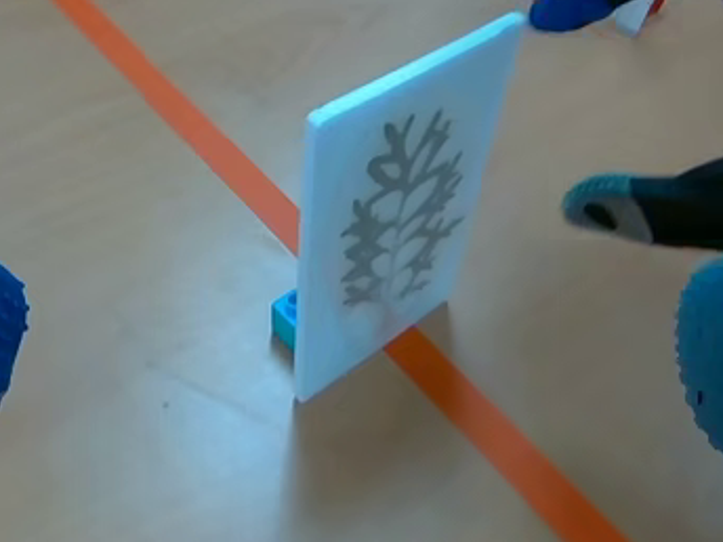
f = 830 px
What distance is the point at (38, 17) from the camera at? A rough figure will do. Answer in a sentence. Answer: It's roughly 19 inches from the lens.
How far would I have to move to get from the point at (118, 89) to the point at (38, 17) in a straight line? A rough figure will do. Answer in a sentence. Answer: The distance is about 3 inches.
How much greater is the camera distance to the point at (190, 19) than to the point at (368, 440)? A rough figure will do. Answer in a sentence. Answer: Depth difference is 6 inches.
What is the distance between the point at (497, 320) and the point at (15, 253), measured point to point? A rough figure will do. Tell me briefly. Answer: roughly 9 inches
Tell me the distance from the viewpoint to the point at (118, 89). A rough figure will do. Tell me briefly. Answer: Somewhere near 18 inches.
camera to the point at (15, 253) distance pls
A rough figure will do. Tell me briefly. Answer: Approximately 15 inches.
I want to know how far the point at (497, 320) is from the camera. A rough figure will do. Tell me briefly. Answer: 15 inches or so.
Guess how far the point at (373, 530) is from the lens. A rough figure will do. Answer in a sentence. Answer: It's roughly 13 inches from the lens.
